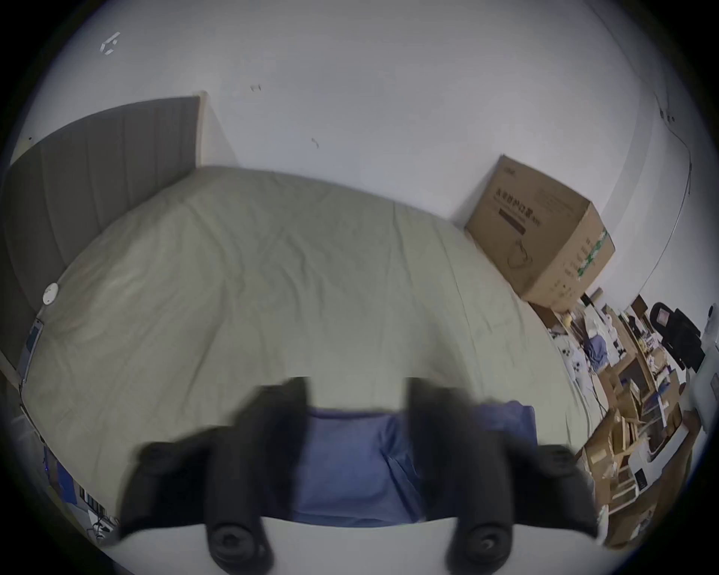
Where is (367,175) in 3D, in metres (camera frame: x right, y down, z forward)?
(0.035, -0.548, 0.943)

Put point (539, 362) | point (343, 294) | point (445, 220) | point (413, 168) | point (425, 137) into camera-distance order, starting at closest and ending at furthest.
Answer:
point (343, 294) → point (539, 362) → point (425, 137) → point (413, 168) → point (445, 220)

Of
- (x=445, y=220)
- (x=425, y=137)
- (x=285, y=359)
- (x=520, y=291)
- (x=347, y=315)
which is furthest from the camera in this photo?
(x=445, y=220)

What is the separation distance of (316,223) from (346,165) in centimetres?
50.7

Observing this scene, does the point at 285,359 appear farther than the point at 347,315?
No

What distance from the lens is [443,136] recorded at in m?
0.80

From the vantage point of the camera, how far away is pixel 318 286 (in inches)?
16.02

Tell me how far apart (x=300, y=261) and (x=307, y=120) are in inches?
29.62

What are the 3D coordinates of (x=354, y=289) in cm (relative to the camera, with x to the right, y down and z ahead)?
(-1.1, 0.1, 43.4)

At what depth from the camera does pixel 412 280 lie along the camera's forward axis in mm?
525

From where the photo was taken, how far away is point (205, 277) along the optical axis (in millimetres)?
328

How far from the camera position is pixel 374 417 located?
0.834 ft

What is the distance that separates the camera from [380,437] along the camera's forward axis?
23.4 centimetres

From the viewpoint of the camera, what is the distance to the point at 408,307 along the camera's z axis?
0.45 m

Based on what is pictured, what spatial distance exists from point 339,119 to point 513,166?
882 millimetres

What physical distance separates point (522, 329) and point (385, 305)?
493 mm

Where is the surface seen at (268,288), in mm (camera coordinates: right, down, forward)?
(-165, 1, 361)

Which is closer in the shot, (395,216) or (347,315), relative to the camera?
(347,315)

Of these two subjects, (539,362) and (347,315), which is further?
(539,362)

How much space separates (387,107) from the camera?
71.3 cm

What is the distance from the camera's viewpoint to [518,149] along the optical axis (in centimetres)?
79.7

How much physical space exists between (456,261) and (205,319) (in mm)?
738

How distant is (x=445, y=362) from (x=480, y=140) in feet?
3.58
